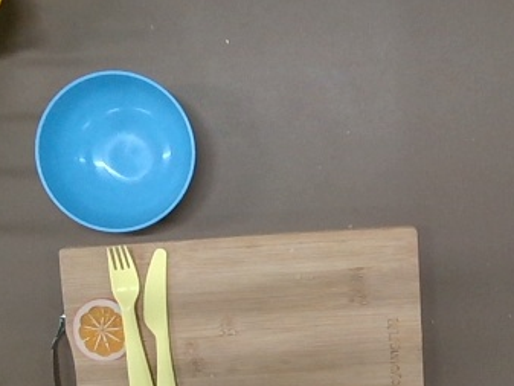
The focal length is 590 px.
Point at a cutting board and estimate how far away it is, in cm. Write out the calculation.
Position in the image: (298, 325)
Edge pixels: (74, 369), (422, 351)
Apparent span = sqrt((422 - 74)**2 + (369 - 351)**2) = 348 px
True span ~ 32.4 cm
Distance from the camera = focal length * true span / apparent span = 590 * 32.4 / 348 = 54.9 cm
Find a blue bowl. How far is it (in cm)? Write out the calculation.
Position in the image: (115, 138)
Edge pixels: (115, 70), (115, 231)
Apparent span = 231 - 70 = 161 px
True span ~ 13.5 cm
Distance from the camera = focal length * true span / apparent span = 590 * 13.5 / 161 = 49.5 cm
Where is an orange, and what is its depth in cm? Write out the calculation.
Position in the image: (98, 324)
Edge pixels: (99, 299), (99, 359)
Apparent span = 359 - 299 = 60 px
True span ~ 5.6 cm
Distance from the camera = focal length * true span / apparent span = 590 * 5.6 / 60 = 55.1 cm
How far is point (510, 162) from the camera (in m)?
0.547
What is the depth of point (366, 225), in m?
0.551
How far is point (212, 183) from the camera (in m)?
0.549
